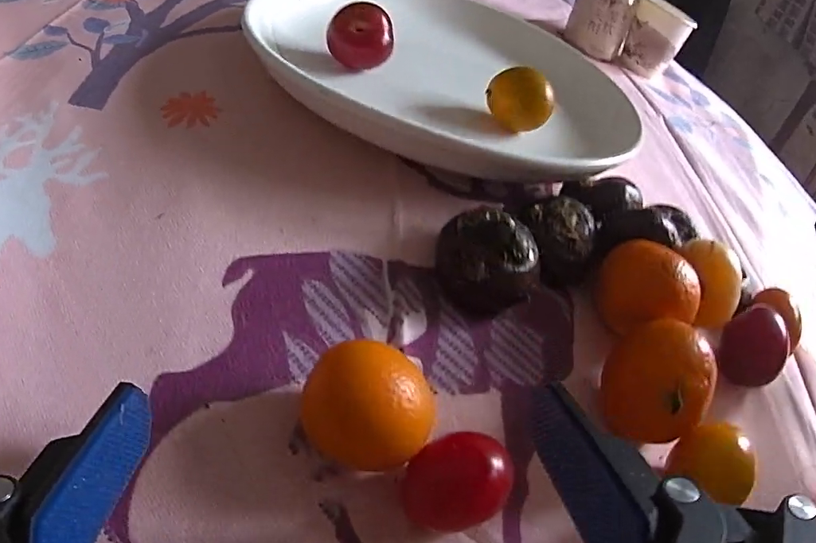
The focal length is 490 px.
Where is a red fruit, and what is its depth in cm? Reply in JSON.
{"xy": [458, 483], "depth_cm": 11.2}
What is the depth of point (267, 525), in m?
0.12
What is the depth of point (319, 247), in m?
0.19
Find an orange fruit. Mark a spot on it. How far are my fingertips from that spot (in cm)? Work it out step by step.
Where the fingertips would meet: pixel (338, 383), depth ~ 13.1 cm
Orange fruit: pixel (365, 397), depth ~ 11.6 cm
Forward = object depth - fingertip depth = 11.6 - 13.1 = -1.5 cm
Right of the fingertips ~ 0.7 cm
Down from the fingertips ~ 0.0 cm
Total distance = sqrt(forward**2 + right**2 + down**2) = sqrt((-1.5)**2 + 0.7**2 + 0.0**2) = 1.7 cm
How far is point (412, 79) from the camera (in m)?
0.28
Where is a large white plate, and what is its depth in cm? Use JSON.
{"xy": [423, 106], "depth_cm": 26.4}
